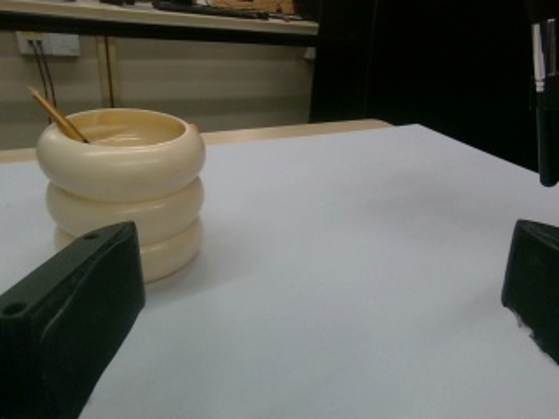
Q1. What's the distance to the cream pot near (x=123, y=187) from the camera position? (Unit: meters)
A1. 0.220 m

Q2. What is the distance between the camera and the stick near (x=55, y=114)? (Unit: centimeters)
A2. 22.9 cm

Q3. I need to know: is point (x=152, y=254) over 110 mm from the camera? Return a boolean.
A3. True

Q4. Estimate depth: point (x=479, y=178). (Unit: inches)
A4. 20.4 in

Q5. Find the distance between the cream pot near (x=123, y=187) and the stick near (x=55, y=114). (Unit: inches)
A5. 2.5 in

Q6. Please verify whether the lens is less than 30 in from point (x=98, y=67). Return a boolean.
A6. False

